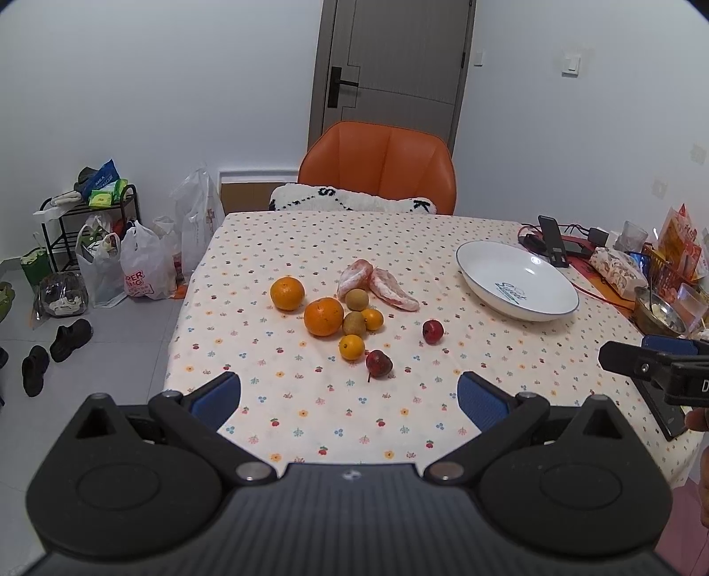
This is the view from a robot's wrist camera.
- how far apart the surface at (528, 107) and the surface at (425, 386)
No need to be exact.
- Estimated: 151 centimetres.
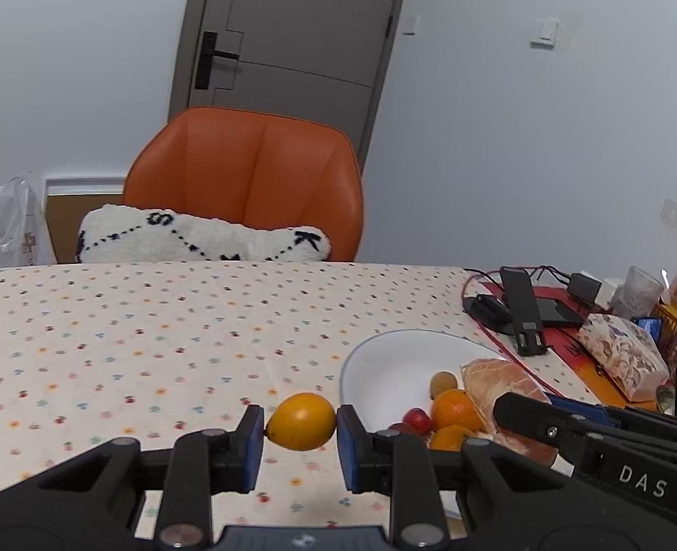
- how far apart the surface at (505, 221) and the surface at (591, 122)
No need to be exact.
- Estimated: 41 centimetres.
